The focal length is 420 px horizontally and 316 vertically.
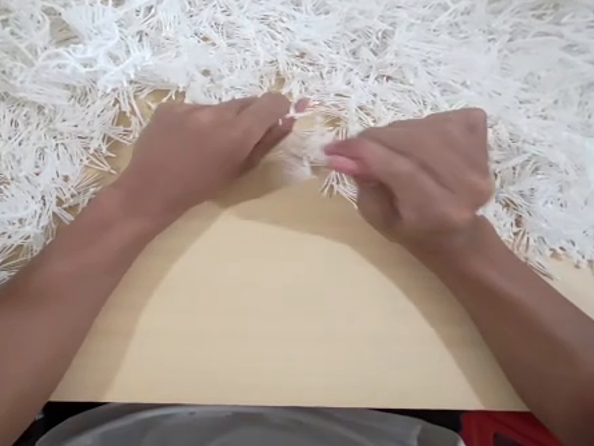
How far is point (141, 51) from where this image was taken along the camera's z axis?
24.8 centimetres

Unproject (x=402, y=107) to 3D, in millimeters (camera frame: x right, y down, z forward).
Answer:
(77, -114, 323)

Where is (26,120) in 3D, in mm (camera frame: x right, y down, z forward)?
(-187, -94, 258)

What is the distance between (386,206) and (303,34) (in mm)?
195

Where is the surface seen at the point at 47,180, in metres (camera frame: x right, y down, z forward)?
(-0.170, -0.038, 0.262)

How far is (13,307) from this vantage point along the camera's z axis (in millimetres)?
215

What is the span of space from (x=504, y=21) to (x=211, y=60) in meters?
0.220

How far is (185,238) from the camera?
287 mm

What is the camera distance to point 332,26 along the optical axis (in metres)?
0.306

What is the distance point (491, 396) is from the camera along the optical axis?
0.331 metres

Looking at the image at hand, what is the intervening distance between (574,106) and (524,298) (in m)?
0.196

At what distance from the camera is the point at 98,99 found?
273 mm

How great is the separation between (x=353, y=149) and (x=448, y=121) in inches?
1.72

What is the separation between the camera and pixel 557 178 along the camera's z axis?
1.101 ft

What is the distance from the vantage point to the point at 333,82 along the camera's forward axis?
1.035 ft

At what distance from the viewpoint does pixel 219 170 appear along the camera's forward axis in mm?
240
